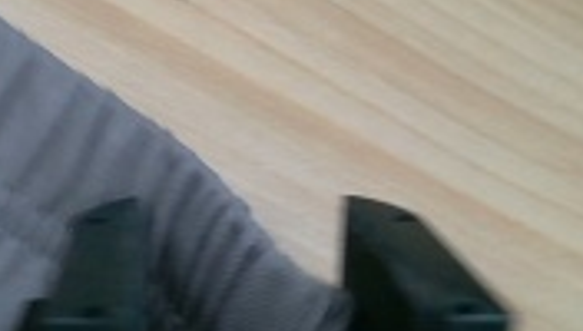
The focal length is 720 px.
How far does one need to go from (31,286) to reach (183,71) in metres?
0.065

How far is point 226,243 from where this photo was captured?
114 millimetres

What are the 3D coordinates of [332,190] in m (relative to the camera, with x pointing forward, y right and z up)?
(0.159, 0.008, -0.006)

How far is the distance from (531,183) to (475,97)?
26 millimetres

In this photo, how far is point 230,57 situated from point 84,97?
44 mm

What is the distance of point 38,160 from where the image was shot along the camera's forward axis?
0.115 m

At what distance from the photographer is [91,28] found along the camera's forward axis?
145 millimetres

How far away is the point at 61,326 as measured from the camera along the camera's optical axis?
6.9 centimetres

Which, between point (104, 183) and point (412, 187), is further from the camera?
point (412, 187)

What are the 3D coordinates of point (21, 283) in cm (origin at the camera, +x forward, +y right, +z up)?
(10.0, -3.9, -1.7)

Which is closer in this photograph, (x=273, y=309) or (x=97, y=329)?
(x=97, y=329)

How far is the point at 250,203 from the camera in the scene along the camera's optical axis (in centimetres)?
14.7

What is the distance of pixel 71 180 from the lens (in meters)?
0.115

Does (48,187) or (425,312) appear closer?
(425,312)

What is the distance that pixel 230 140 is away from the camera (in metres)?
0.151

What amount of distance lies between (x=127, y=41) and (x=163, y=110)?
1.7cm

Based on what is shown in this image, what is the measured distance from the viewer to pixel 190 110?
149 mm

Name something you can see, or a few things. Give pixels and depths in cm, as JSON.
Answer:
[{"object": "waistband", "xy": [210, 306], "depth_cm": 11.0}]
